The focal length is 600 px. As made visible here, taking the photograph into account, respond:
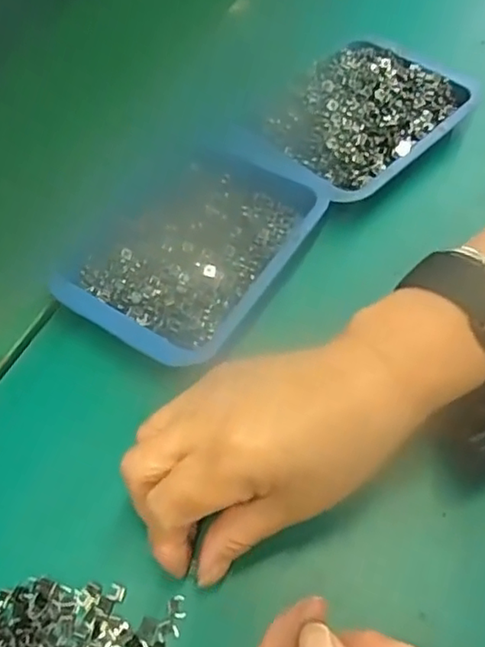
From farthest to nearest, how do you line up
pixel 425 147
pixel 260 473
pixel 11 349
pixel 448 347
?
1. pixel 425 147
2. pixel 11 349
3. pixel 448 347
4. pixel 260 473

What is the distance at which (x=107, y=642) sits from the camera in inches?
10.38

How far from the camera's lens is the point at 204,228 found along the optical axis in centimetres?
37.4

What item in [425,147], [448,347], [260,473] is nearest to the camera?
[260,473]

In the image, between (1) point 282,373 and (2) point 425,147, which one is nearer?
(1) point 282,373

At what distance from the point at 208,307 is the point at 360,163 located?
0.457 ft

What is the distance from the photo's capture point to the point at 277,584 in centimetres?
28.5

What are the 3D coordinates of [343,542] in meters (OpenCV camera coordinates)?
(0.047, 0.104, 0.296)

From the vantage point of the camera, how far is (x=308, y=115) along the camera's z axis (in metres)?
0.403

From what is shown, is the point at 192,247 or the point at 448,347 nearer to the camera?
the point at 448,347

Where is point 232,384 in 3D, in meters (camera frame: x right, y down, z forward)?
(-0.005, 0.027, 0.273)

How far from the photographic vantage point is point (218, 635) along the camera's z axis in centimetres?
27.1

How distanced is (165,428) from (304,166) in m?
0.208

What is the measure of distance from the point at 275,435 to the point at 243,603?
0.091 m

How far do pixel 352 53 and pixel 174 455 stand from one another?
33.9 centimetres

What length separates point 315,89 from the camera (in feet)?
1.368

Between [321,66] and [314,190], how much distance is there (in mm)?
120

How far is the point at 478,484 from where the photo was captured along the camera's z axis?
30.1cm

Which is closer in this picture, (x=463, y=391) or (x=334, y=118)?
(x=463, y=391)

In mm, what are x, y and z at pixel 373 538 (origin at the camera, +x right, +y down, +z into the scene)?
(62, 101, 297)

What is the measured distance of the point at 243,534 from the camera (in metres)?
0.259

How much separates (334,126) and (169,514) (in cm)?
27.4

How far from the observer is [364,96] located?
41.0 cm
